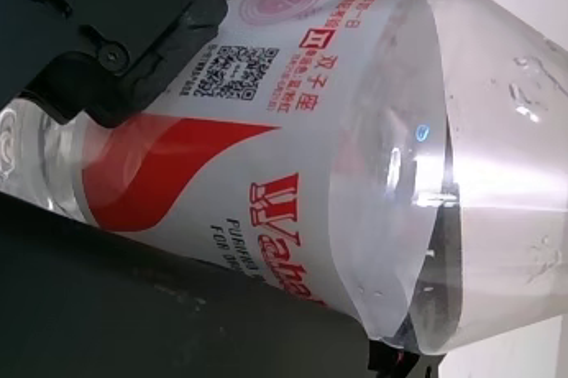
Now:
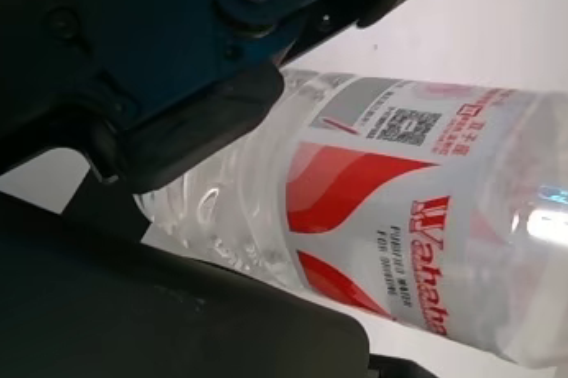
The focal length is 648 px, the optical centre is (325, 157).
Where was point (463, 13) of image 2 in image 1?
out of view
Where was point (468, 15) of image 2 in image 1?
out of view
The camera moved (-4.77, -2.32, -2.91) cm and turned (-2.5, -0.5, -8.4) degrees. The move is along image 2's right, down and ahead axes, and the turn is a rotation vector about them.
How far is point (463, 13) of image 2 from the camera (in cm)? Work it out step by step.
In image 1: out of view, so can't triangulate
Estimated depth ≈ 36.9 cm
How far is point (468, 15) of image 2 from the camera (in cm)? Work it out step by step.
In image 1: out of view, so can't triangulate
Estimated depth ≈ 37.4 cm
